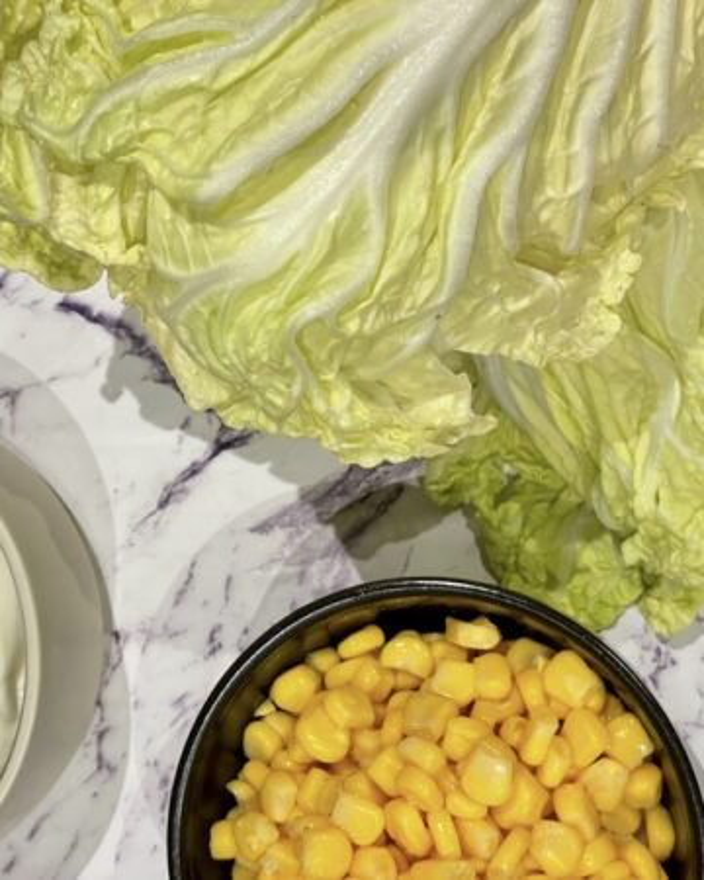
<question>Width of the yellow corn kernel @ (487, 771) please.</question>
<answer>0.8 cm</answer>
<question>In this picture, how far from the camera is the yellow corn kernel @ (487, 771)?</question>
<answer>33.1 cm</answer>
